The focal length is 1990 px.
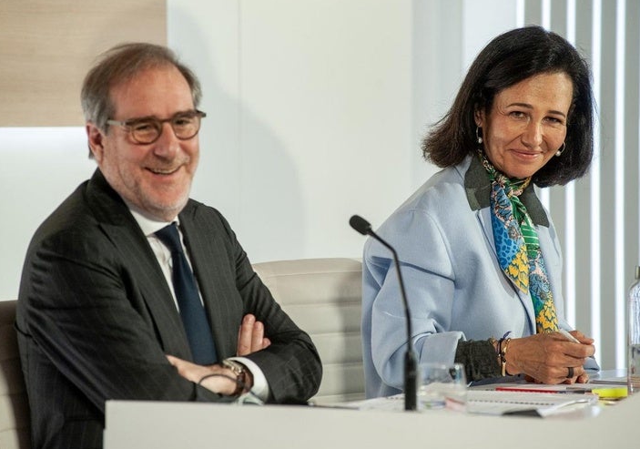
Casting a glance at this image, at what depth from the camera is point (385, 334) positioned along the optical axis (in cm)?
513

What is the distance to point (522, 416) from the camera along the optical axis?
3.09 m

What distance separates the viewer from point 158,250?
4794 mm

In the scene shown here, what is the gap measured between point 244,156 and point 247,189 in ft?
0.47

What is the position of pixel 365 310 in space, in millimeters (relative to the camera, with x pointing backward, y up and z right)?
(-5539, -238, 127)

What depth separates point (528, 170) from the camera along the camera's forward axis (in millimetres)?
5686

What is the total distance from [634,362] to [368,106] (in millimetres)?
4462

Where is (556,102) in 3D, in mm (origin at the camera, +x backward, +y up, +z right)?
(-5623, 345, 669)

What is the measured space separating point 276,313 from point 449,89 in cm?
410

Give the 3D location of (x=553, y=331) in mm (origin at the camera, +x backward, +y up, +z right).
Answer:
(-5476, -293, 641)

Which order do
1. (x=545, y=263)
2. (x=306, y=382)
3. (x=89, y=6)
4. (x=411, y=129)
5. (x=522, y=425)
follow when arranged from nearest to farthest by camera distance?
(x=522, y=425) < (x=306, y=382) < (x=545, y=263) < (x=89, y=6) < (x=411, y=129)

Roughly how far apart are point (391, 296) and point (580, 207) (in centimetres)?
394

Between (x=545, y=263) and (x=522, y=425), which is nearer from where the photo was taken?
(x=522, y=425)

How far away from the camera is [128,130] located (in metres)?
4.61

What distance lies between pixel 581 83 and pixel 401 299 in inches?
43.7

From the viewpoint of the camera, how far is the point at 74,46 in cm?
733

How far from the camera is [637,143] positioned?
8.90m

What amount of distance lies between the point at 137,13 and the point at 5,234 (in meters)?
0.97

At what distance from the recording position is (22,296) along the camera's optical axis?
4384 millimetres

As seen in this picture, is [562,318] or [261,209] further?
[261,209]

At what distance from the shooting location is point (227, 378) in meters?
4.45

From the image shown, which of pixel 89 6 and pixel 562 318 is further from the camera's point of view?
pixel 89 6

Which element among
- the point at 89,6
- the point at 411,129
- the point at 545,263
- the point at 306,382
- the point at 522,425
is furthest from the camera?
the point at 411,129
